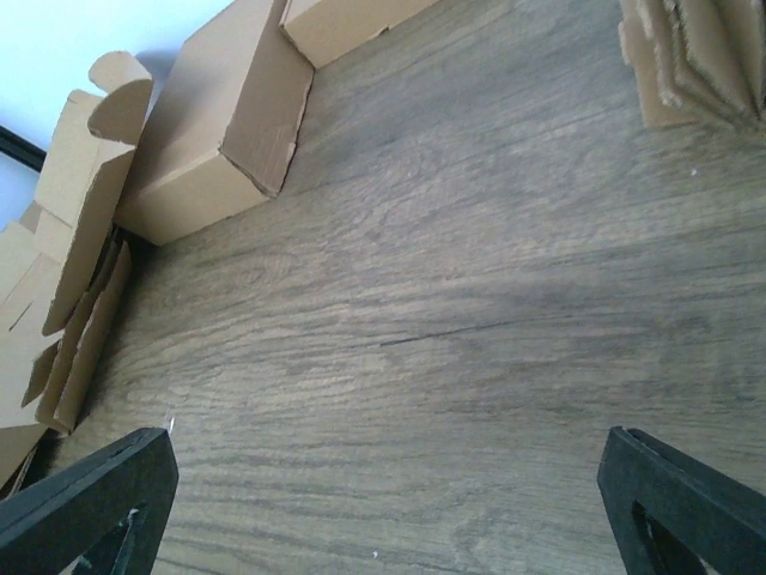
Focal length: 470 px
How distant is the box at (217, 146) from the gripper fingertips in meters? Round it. 0.33
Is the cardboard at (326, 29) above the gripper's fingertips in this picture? yes
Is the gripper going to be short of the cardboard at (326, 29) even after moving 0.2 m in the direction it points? yes
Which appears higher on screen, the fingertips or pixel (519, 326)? pixel (519, 326)
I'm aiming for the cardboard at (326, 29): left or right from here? left
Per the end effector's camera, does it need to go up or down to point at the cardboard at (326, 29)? up
